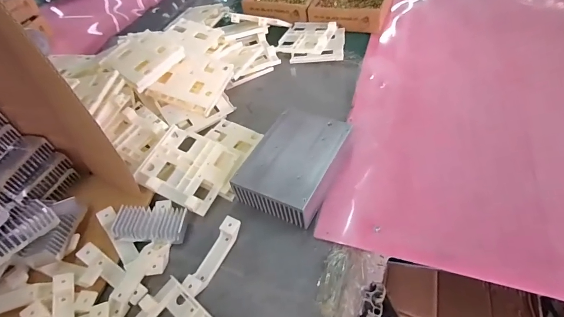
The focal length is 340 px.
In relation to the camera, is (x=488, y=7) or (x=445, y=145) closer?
(x=445, y=145)

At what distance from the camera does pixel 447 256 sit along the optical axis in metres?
0.422

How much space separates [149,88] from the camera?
2.014 ft

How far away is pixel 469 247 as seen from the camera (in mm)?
428

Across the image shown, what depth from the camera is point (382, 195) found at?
48.2cm

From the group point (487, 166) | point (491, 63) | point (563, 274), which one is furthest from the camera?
point (491, 63)

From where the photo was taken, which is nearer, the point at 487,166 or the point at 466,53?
the point at 487,166

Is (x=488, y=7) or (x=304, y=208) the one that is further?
(x=488, y=7)

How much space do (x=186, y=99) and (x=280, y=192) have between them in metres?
0.278

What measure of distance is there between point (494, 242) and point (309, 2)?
0.644 m

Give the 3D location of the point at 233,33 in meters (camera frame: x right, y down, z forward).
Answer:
(-0.108, -0.277, 0.747)

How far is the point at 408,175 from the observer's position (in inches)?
19.57

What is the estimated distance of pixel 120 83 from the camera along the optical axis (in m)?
0.611

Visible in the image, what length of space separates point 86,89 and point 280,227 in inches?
17.25

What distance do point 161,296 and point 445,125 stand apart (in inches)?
19.94

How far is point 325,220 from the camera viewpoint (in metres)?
0.465

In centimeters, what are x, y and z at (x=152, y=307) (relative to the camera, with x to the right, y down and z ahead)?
(-15.3, 17.7, 39.8)

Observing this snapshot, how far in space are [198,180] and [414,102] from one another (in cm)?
39.8

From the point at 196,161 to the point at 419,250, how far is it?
13.47 inches

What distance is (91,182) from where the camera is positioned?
556mm

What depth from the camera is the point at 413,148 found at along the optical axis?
0.530 meters

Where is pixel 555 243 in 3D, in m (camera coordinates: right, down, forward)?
(0.347, 0.107, 0.426)

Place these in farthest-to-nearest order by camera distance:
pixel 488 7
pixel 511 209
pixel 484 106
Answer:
pixel 488 7 > pixel 484 106 > pixel 511 209
